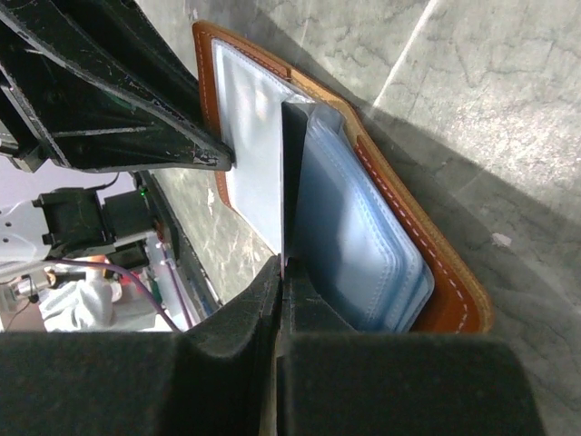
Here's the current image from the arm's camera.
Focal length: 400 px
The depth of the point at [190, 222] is 407 mm.
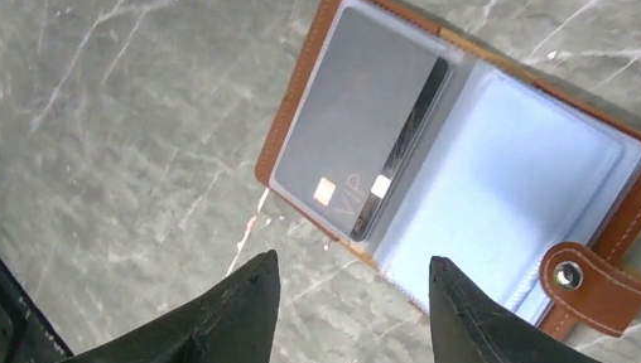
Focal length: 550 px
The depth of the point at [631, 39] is 177 mm.
